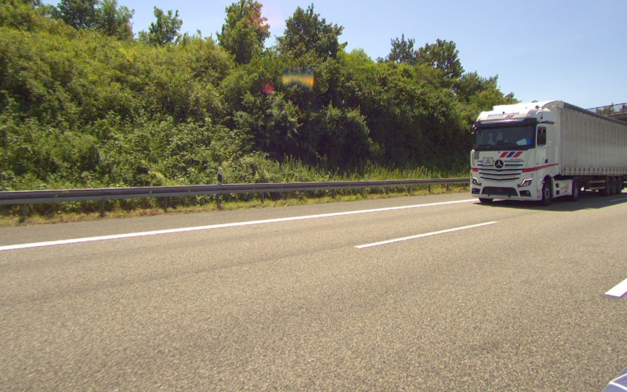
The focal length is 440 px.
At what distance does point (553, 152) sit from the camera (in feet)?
58.9

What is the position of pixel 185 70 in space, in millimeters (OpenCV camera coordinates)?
(-6596, -6218, 21988)

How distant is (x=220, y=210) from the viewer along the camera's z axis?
44.3 ft

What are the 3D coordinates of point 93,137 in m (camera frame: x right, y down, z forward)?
(-7.83, -1.99, 14.95)

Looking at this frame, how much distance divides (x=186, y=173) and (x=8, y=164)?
6.20 meters

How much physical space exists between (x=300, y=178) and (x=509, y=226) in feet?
35.3

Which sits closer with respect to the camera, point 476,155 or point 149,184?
point 149,184

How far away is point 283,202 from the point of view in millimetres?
16335

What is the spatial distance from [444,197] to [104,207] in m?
14.1

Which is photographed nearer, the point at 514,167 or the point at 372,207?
the point at 372,207

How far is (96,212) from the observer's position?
41.2ft

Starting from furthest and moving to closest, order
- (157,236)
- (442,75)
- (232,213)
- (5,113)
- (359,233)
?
(442,75) > (5,113) > (232,213) > (359,233) > (157,236)

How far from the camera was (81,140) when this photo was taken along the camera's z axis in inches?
584

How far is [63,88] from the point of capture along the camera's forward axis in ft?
57.8

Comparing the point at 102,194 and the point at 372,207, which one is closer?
the point at 102,194

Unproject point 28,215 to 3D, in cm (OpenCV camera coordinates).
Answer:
(-801, 56, 1178)

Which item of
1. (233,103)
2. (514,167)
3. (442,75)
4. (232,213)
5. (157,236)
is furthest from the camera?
(442,75)

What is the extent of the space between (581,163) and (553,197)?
3540mm

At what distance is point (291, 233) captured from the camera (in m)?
9.37

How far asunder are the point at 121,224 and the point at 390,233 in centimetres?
620

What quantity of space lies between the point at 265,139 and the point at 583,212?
13.1 meters

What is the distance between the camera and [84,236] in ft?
28.5

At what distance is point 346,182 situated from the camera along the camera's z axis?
763 inches
